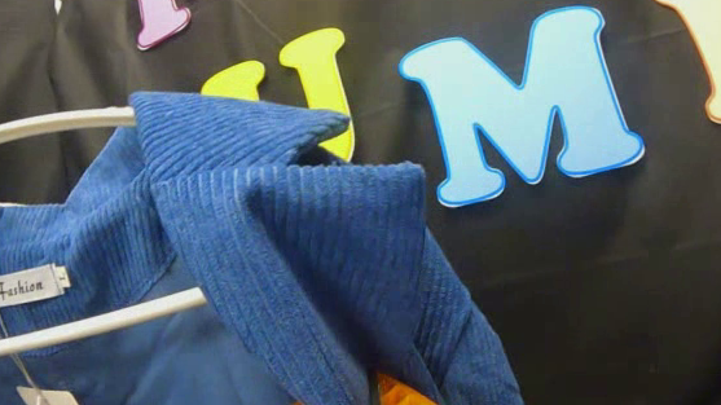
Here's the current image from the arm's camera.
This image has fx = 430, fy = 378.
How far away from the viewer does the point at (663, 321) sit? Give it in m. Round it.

0.55 metres.

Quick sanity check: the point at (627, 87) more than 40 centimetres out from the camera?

yep

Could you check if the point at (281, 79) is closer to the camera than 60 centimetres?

nope

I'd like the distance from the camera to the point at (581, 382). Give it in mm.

Maybe 606 millimetres.

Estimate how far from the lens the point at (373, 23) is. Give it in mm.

Looks like 673 millimetres.

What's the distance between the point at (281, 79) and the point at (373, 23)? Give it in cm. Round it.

approx 21 centimetres

